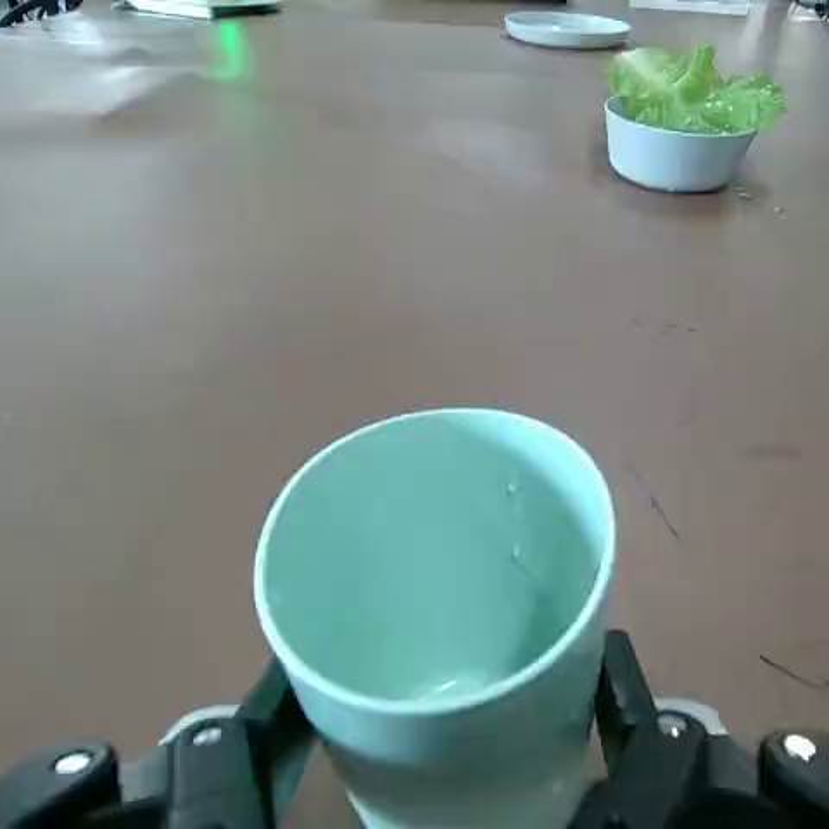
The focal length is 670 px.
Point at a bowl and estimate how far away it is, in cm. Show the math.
Position in the image: (674, 156)
Edges: (606, 136), (737, 169)
Apparent size = sqrt((737 - 606)**2 + (169 - 136)**2) = 135 px
Physical size ~ 10.1 cm
Distance = focal length * physical size / apparent size = 670 * 10.1 / 135 = 50.1 cm
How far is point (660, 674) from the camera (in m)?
0.20
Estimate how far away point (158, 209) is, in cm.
43.2
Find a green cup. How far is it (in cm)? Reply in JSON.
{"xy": [437, 588], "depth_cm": 16.7}
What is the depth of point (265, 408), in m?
0.28
